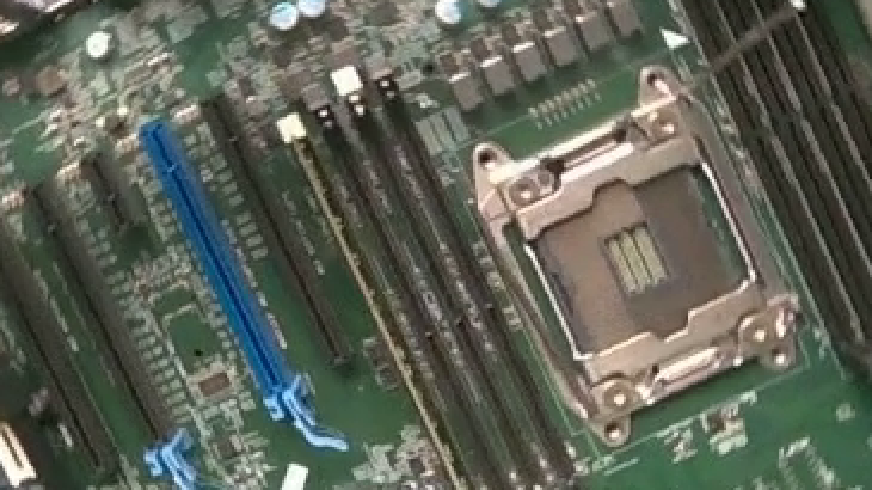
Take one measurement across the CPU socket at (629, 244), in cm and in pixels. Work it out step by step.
Actual size: about 8.3 cm
Edges: (580, 138), (694, 383)
Size in pixels = sqrt((694 - 580)^2 + (383 - 138)^2) = 270 px
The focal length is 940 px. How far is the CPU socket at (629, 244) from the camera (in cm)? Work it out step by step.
Depth = focal length * actual size / size in pixels = 940 * 8.3 / 270 = 28.9 cm
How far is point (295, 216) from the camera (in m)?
0.293
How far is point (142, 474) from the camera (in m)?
0.301
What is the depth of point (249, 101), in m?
0.289
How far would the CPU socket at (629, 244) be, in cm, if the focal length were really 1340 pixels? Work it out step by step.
Depth = focal length * actual size / size in pixels = 1340 * 8.3 / 270 = 41.2 cm
